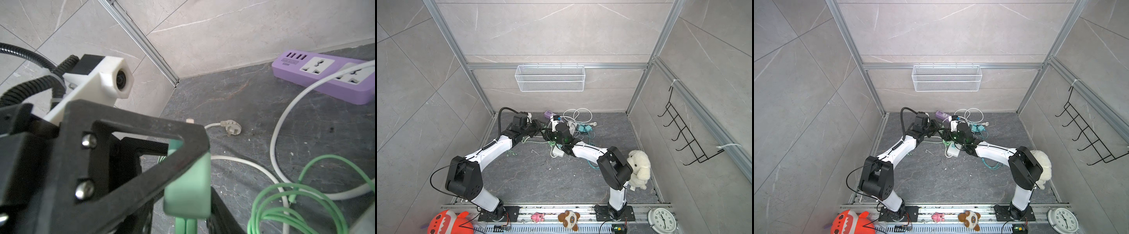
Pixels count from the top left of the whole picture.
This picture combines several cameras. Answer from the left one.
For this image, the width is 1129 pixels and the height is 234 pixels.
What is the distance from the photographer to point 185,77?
61.9 cm

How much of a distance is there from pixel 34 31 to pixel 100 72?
0.51m

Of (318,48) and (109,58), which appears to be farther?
(318,48)

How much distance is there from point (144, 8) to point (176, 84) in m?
0.32

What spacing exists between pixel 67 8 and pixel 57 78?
517 millimetres

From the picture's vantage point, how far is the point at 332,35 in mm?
274

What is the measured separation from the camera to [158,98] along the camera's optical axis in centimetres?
67.5

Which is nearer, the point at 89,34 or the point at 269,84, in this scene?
the point at 269,84

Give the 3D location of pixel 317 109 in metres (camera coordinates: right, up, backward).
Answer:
(0.245, 0.012, -0.232)

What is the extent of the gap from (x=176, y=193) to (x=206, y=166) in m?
0.02

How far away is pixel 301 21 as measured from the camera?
0.28 metres

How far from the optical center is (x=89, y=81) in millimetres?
111

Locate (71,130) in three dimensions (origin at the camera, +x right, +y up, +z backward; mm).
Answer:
(-51, -6, -63)

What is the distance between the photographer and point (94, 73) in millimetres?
116

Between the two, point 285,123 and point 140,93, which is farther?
point 140,93

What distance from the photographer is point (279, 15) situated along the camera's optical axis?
0.29 m

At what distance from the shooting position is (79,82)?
0.376 ft
